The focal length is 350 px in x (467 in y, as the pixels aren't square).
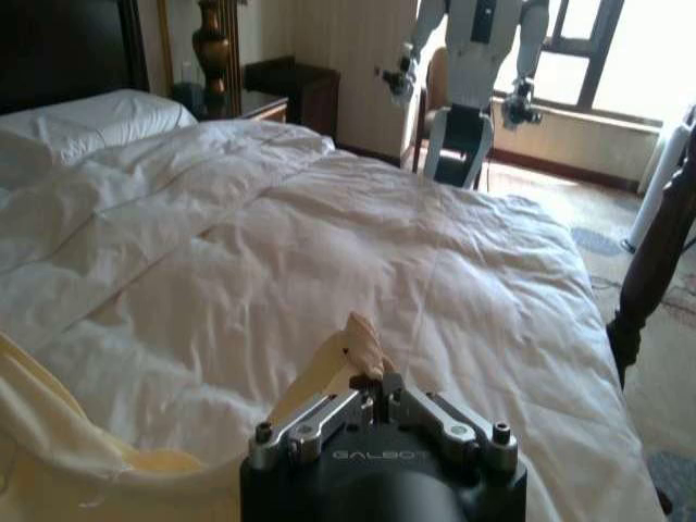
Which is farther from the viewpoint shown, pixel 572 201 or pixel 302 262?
pixel 572 201

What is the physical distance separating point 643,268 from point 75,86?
224.9 cm

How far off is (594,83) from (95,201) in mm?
4496

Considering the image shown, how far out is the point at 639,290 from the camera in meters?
1.01

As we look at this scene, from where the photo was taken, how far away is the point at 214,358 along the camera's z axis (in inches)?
26.93

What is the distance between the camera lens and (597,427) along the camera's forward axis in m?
0.62

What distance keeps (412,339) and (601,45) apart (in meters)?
4.19

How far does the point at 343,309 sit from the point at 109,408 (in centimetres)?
44.9

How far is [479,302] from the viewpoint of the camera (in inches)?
33.76

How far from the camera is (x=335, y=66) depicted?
10.858ft

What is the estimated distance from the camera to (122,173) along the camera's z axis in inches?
40.82

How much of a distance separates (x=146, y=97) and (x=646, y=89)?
4.49m

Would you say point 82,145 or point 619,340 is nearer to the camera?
point 619,340

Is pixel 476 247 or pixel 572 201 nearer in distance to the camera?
pixel 476 247

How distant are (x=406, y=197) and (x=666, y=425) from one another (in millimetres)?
1316

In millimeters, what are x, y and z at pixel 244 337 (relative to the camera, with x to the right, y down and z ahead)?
(-222, 107, 722)

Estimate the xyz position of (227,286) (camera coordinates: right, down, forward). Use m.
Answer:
(-0.287, 0.032, 0.812)

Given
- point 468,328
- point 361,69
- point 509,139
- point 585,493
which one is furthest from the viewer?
point 509,139

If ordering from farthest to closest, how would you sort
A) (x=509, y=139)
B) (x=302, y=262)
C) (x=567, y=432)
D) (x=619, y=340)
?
(x=509, y=139) → (x=619, y=340) → (x=302, y=262) → (x=567, y=432)

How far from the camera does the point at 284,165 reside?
52.53 inches

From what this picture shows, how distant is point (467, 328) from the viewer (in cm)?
78.1

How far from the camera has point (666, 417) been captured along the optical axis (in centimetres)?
150.6

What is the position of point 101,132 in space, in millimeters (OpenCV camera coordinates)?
(-930, -379, 1296)
